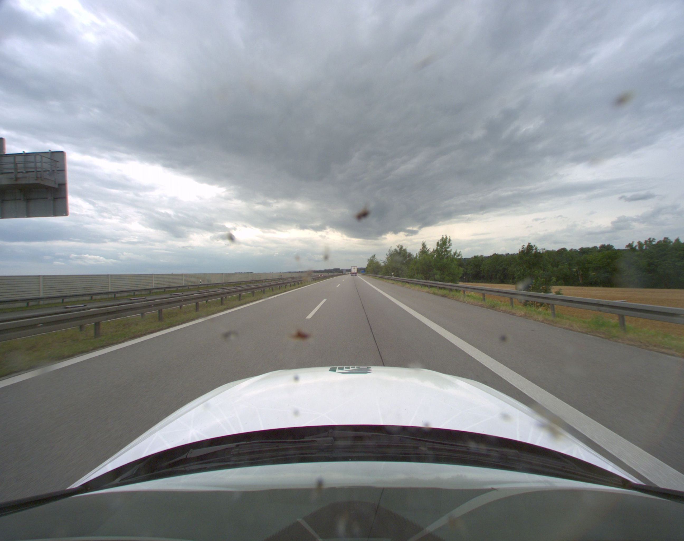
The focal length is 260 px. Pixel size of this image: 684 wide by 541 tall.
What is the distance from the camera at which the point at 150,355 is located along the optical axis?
4.78 m

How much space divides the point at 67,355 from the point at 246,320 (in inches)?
156

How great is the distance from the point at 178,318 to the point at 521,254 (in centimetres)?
2153

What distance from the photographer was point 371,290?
19.8 metres

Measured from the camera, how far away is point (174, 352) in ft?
16.2

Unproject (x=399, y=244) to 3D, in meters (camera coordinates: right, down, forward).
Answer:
(9.80, -4.43, 47.09)

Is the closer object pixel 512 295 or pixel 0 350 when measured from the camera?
pixel 0 350

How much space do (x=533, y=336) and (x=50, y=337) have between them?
36.7 feet

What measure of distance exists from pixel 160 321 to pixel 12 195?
1535cm

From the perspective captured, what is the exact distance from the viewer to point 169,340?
5.83 m

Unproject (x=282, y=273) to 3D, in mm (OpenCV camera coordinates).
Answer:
(-19192, 1350, 76048)

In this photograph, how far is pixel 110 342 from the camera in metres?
5.71

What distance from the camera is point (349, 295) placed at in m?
16.4

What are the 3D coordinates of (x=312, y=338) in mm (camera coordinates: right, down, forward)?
(-785, 1581, 5895)

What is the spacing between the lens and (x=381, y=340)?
5506 millimetres

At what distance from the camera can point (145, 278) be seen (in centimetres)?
2745

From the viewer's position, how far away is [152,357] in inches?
186

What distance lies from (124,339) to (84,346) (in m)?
0.80

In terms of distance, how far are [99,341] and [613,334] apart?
442 inches

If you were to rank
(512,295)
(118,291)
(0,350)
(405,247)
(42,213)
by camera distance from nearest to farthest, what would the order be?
(0,350) → (512,295) → (42,213) → (118,291) → (405,247)

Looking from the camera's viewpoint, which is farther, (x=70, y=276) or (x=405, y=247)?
(x=405, y=247)

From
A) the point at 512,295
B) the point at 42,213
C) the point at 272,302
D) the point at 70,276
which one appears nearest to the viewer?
the point at 512,295
